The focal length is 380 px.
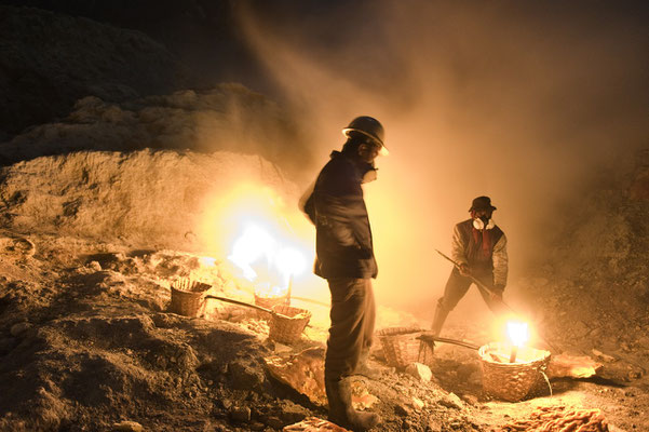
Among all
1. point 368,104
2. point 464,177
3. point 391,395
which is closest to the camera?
point 391,395

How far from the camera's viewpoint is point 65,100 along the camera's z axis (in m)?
11.0

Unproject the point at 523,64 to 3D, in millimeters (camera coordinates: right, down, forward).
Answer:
(6133, -4683, 11609)

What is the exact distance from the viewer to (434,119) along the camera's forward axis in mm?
12445

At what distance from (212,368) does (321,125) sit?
980cm

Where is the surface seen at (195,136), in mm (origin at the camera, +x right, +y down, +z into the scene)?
(-2944, -1818, 8617)

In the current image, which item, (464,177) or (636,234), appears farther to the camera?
(464,177)

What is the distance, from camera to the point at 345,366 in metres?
2.82

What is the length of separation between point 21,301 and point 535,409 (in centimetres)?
503

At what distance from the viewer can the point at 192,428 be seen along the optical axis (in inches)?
96.6

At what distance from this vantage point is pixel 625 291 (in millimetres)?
7004

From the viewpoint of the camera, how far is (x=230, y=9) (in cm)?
2381

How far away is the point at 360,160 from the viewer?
3223 mm

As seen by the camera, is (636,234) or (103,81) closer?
(636,234)

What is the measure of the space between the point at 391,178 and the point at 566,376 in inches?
298

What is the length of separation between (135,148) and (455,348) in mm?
7226

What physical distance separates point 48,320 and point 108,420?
71.1 inches

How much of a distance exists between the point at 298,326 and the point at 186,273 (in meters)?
2.28

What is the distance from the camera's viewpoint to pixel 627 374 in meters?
4.77

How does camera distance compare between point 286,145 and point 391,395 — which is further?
point 286,145

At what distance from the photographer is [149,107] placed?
914cm

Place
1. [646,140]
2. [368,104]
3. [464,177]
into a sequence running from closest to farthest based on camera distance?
[646,140] → [464,177] → [368,104]

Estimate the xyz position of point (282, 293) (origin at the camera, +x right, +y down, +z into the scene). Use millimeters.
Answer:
(-681, 1249, 6086)
